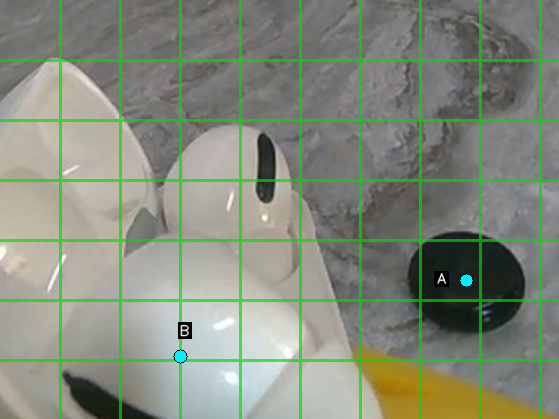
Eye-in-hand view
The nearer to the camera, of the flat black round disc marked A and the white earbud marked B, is the white earbud.
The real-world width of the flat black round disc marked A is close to 4.8 centimetres.
